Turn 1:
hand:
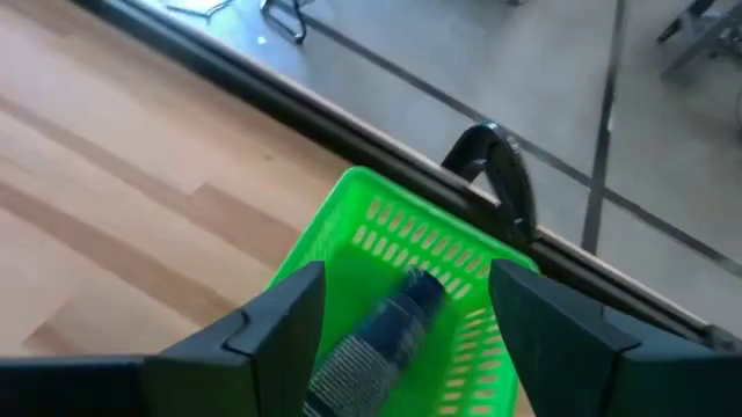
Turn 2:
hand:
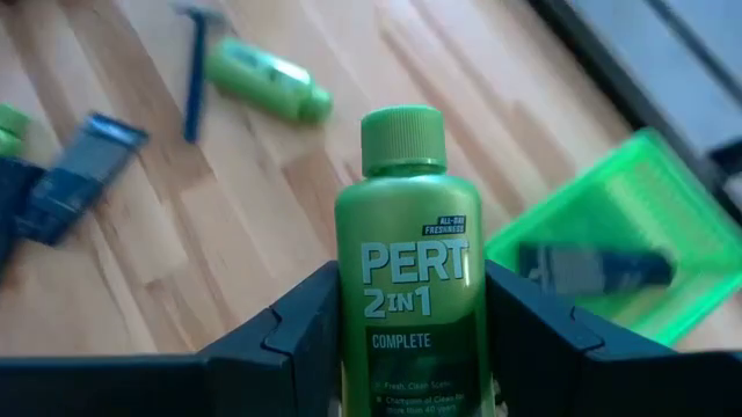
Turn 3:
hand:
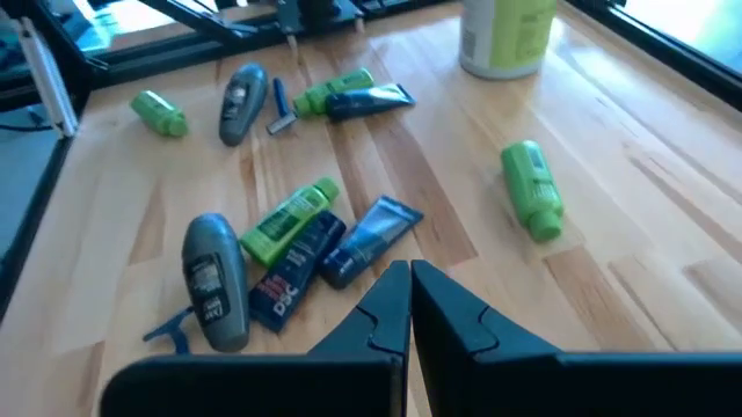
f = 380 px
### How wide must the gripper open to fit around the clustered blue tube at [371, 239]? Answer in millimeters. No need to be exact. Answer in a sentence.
To grasp the clustered blue tube at [371, 239], the gripper must open about 32 mm.

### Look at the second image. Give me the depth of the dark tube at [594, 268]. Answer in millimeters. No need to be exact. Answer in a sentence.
The distance between the lens and the dark tube at [594, 268] is 262 mm.

